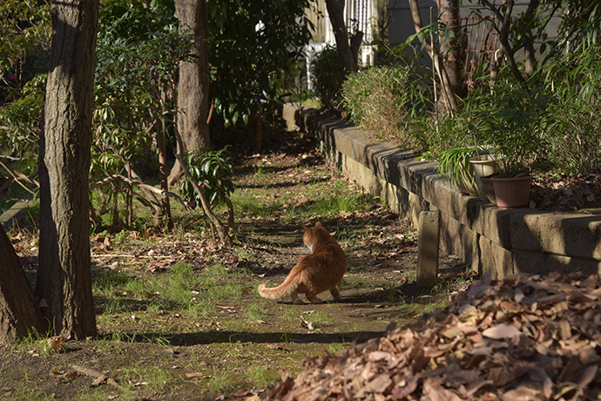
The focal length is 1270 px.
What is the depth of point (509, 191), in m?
9.477
